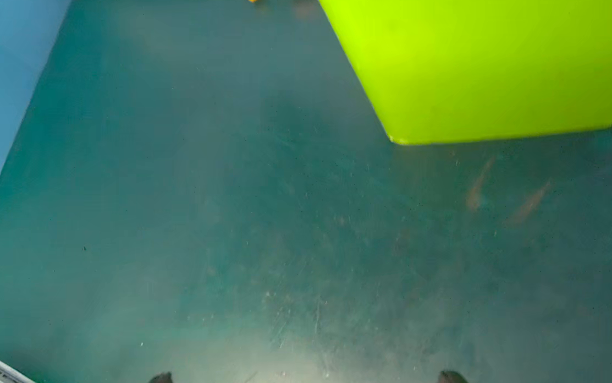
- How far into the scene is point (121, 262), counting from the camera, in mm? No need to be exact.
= 514
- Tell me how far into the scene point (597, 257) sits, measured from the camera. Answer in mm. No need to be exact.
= 327
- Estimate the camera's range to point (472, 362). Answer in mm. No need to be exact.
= 339
